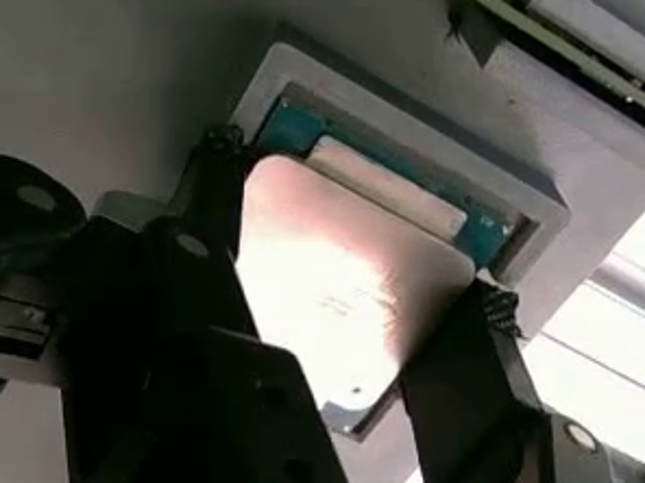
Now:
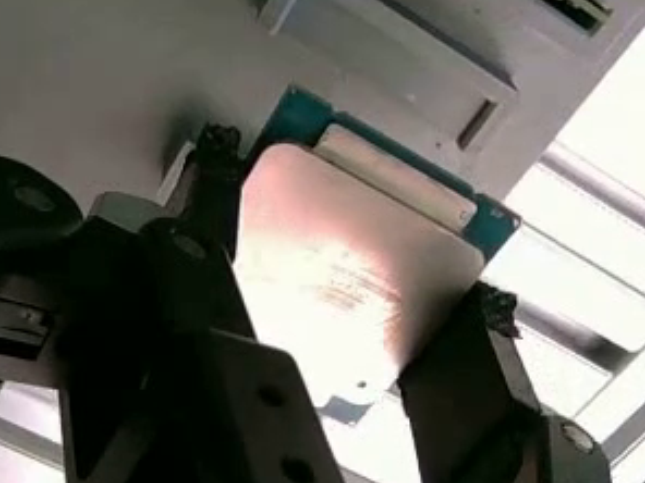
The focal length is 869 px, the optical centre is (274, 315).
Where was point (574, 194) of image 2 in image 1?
[629, 313]
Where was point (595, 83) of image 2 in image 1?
out of view
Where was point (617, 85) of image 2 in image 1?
out of view
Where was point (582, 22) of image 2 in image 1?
out of view
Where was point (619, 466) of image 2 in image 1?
out of view
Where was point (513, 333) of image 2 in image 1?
on the gripper
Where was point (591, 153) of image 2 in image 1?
out of view
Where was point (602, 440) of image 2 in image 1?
out of view
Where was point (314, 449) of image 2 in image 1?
on the gripper
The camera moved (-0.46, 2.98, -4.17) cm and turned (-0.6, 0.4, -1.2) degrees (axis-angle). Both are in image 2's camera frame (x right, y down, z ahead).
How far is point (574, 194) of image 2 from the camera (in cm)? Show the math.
Match in image 1: (629, 313)
Lens distortion: small
With the camera's turn undone = (629, 313) rotated by (0.6, -0.4, 1.2) degrees = (622, 311)
Parallax in y = 311 − 194 = 117 px
Pixels from centre = 311 − 315 = -4 px
Depth = (focal length × move down − pixels from centre × move ahead) / parallax = (869 × 2.98 − (-4) × (-4.17)) / 117 = (2589.62 − 16.68) / 117 = 2572.94 / 117 = 22.0 cm
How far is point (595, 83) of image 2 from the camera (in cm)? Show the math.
Match in image 1: out of view, so can't triangulate
Depth ≈ 19.5 cm
